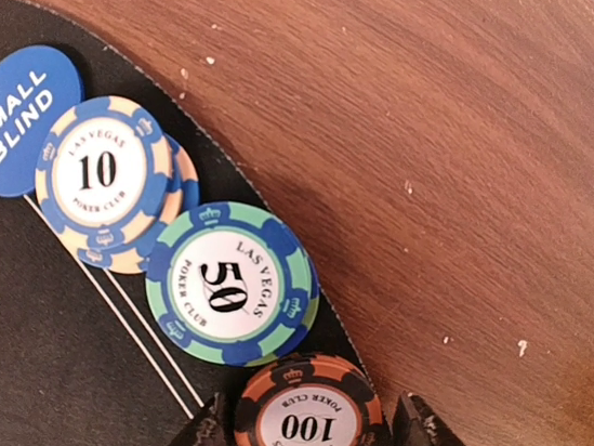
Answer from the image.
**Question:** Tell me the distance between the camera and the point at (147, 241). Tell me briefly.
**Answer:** It's about 8.6 centimeters away.

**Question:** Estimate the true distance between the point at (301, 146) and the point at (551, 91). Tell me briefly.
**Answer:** Just about 9.7 centimeters.

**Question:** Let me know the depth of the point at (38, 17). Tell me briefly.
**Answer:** Estimated at 9.1 centimeters.

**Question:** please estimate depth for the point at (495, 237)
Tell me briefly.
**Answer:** 10.4 centimeters.

